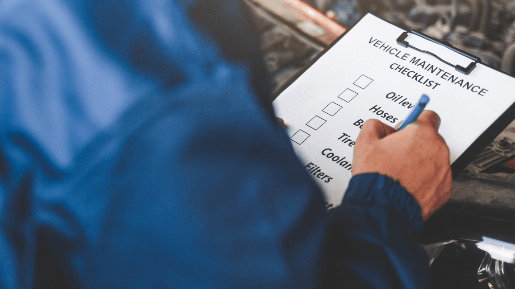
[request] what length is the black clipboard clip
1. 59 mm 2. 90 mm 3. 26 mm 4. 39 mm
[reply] 2. 90 mm
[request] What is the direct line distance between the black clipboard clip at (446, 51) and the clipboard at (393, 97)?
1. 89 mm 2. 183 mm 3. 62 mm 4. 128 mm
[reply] 1. 89 mm
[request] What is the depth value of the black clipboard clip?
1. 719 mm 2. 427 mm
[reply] 1. 719 mm
